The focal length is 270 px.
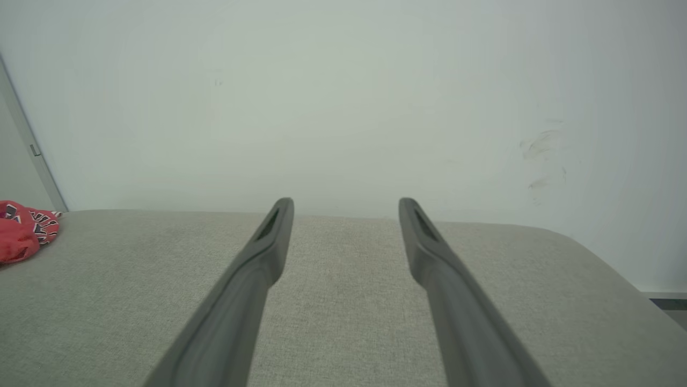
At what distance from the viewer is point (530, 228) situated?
18.55 inches

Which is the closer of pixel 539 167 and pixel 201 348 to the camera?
pixel 201 348

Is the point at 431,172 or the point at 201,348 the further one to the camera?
the point at 431,172

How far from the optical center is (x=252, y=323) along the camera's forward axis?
6.9 cm

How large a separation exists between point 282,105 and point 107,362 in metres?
0.52

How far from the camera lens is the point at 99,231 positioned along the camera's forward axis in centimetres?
45.8

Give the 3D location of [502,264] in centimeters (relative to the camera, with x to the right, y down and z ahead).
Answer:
(22.2, 10.3, 35.6)

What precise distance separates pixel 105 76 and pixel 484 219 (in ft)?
3.33

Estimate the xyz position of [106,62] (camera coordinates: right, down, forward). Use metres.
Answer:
(-0.581, -0.317, 0.621)

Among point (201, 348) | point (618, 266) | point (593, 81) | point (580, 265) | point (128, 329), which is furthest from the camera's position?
point (618, 266)

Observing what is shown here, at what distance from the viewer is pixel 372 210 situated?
0.67 m

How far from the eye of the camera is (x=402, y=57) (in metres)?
0.54

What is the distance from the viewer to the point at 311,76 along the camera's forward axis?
574 millimetres

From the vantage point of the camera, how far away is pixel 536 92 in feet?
1.74

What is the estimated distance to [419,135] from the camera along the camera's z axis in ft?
1.94

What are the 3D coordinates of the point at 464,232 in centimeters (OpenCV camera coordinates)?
(20.9, 7.1, 44.2)

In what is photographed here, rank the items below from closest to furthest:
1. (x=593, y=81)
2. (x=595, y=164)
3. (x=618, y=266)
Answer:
(x=593, y=81), (x=595, y=164), (x=618, y=266)

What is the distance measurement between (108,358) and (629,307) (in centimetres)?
55.9

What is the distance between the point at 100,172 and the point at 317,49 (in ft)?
2.40

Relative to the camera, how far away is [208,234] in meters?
0.44

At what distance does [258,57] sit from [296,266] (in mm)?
471

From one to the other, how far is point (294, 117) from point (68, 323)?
50.3cm

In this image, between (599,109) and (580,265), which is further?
(599,109)
